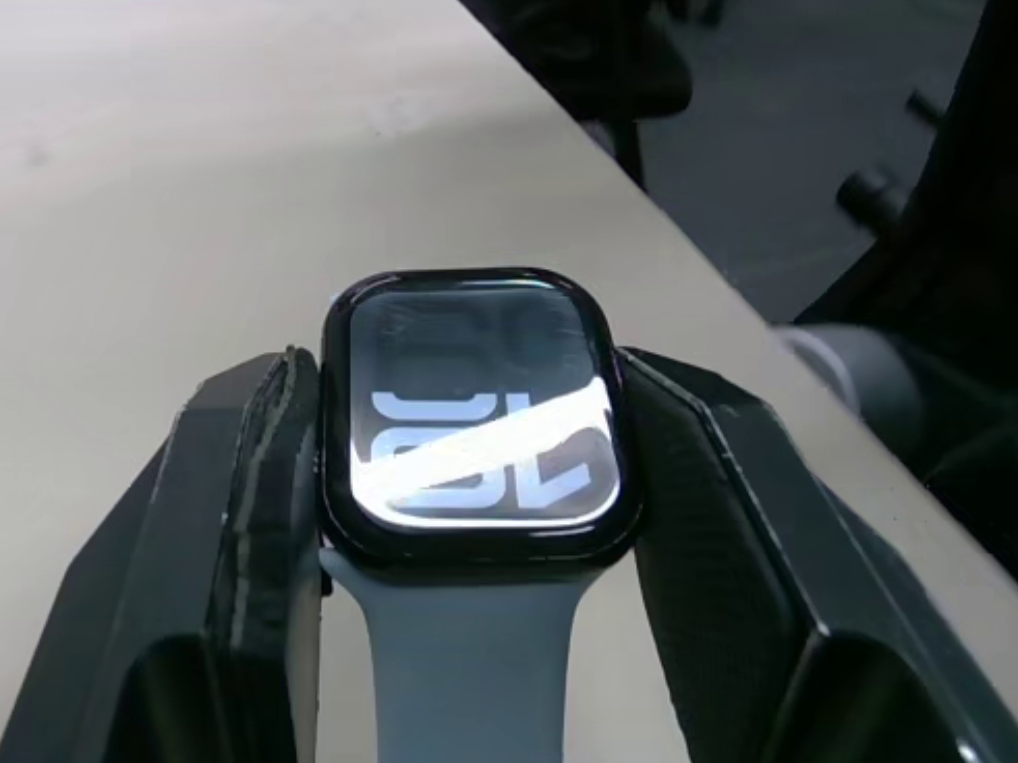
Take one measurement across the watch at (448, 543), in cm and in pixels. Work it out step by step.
True span ≈ 3.0 cm
Edges: (330, 543), (631, 543)
Apparent span = 631 - 330 = 301 px
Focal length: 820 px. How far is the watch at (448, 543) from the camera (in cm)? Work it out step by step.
Depth = focal length · true span / apparent span = 820 · 3.0 / 301 = 8.2 cm
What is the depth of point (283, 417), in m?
0.083
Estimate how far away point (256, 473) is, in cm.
7.2
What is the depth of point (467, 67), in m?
0.367
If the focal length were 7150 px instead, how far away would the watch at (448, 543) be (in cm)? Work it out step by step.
Depth = focal length · true span / apparent span = 7150 · 3.0 / 301 = 71.3 cm
